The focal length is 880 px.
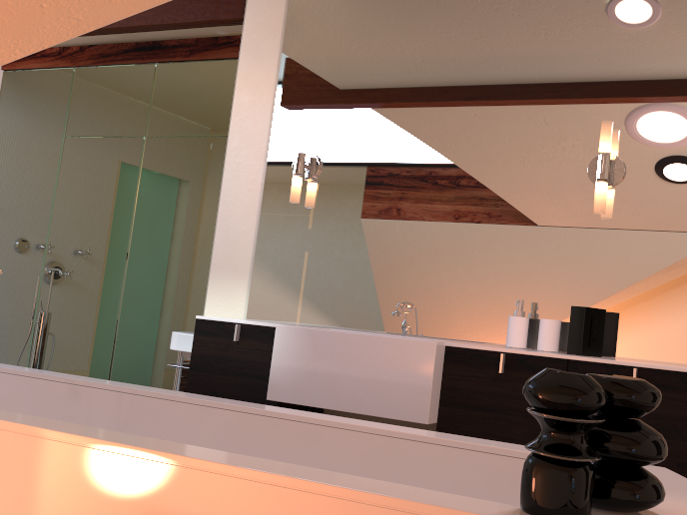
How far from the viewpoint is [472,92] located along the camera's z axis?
11.2 ft

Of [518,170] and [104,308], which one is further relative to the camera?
[104,308]

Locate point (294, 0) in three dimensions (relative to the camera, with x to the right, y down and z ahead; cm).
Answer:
(-22, -113, 389)

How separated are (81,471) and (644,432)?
95 centimetres

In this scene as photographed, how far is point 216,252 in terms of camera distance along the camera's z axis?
389 centimetres

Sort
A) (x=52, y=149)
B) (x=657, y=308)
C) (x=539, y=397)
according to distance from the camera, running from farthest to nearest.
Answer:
(x=52, y=149) > (x=657, y=308) > (x=539, y=397)

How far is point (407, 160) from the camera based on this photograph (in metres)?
3.51

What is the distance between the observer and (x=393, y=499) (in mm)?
1291

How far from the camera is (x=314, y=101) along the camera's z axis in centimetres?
375

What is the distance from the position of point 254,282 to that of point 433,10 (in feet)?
4.43

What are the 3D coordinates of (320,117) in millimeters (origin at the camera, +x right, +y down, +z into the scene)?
(-98, -592, 3727)

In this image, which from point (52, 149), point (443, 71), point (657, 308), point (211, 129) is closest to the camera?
point (657, 308)

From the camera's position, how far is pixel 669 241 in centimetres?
300

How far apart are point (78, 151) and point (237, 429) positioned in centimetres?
399

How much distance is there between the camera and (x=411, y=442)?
203 cm

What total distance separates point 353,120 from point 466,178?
0.57 m

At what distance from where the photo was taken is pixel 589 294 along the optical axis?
3108 millimetres

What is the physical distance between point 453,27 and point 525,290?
110 cm

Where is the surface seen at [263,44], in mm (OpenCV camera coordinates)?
(-358, -951, 3945)

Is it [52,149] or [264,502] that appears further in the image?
[52,149]

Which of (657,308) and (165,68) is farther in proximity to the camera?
(165,68)

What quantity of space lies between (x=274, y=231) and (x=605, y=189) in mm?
1398

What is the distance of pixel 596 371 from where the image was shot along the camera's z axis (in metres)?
2.72
